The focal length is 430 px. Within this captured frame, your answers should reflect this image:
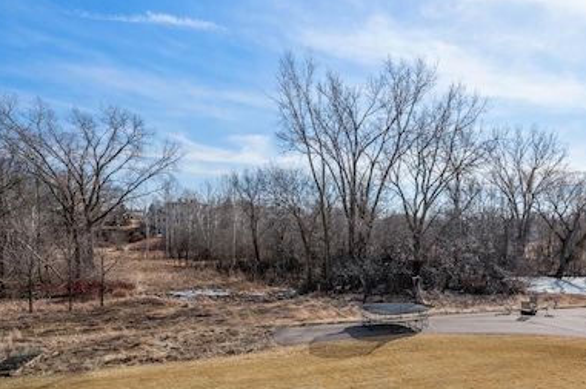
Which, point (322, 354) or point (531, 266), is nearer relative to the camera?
point (322, 354)

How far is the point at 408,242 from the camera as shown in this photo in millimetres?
26769

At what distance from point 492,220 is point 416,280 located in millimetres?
22720

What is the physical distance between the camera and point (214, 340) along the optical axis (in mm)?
14319

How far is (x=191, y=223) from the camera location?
5476cm

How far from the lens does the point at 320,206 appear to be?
31.2 m

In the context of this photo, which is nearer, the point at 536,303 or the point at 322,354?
the point at 322,354

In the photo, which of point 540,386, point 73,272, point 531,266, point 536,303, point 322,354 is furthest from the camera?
point 531,266

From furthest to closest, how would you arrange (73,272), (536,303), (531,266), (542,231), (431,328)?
(542,231) → (531,266) → (73,272) → (536,303) → (431,328)

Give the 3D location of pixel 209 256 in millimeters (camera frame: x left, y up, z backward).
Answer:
(8508, -6832, -47634)

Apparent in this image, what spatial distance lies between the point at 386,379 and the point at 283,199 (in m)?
23.0

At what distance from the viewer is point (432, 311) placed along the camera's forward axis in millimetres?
18755

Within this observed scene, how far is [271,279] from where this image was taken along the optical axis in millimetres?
32728

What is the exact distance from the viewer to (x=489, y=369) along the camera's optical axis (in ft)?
33.5

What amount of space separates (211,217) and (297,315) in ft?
123

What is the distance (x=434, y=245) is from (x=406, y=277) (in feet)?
12.5

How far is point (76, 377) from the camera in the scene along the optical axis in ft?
36.7

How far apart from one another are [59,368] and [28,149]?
20.9 meters

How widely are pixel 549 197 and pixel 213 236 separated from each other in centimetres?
3502

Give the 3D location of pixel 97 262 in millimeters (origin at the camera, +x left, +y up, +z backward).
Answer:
(11864, -4423, -28875)

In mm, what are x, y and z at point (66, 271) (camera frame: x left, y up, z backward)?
(12317, -4486, -26077)

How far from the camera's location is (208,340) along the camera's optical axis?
565 inches
